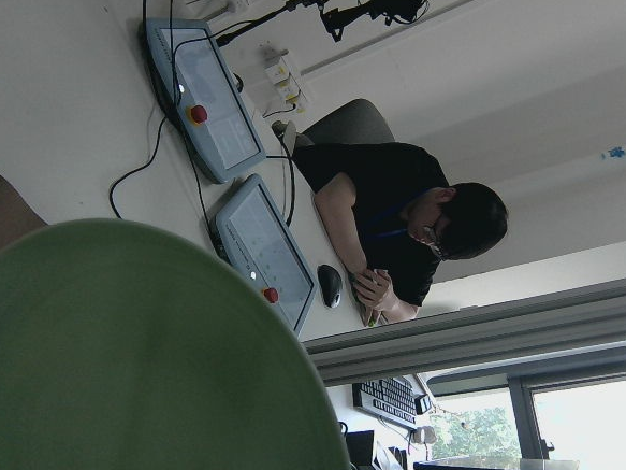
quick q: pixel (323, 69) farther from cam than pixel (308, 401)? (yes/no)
yes
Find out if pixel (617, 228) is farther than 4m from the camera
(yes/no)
no
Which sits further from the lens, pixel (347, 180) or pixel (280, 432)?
pixel (347, 180)
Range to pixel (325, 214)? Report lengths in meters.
1.35m
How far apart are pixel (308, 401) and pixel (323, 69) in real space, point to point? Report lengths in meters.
2.41m
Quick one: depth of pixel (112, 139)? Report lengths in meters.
0.72m
